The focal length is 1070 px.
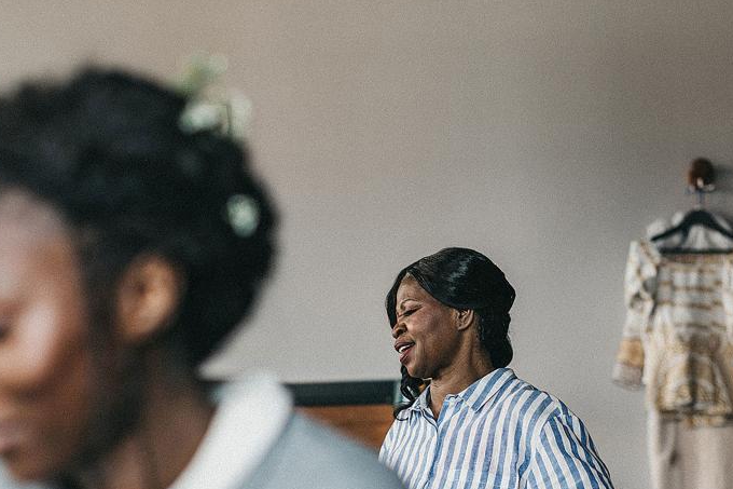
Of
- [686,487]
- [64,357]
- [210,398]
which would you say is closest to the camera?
[64,357]

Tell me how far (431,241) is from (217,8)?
1207 millimetres

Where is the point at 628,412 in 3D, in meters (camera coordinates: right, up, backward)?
(0.98, -0.63, -3.94)

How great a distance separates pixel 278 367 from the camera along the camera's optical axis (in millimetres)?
3982

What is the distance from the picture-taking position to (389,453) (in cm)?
251

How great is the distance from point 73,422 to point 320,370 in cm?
324

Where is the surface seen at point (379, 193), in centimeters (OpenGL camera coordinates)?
(5, 19, -401)

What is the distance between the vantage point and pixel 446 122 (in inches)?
158

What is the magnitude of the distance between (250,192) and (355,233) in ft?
10.4

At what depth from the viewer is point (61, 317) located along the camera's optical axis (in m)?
0.73

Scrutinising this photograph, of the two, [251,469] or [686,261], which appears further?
[686,261]

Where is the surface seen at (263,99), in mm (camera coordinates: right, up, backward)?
(-390, 547, -4055)

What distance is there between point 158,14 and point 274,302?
1187 mm

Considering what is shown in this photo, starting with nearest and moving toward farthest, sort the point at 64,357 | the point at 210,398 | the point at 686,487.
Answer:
1. the point at 64,357
2. the point at 210,398
3. the point at 686,487

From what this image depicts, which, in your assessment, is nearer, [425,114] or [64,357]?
[64,357]

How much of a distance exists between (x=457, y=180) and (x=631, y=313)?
2.63 feet

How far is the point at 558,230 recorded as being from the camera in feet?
13.1

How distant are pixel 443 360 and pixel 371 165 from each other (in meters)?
1.66

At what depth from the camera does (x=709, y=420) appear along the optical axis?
374 cm

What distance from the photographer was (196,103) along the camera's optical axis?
0.79m

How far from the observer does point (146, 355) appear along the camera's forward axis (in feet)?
2.60

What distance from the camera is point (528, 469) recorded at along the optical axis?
87.6 inches
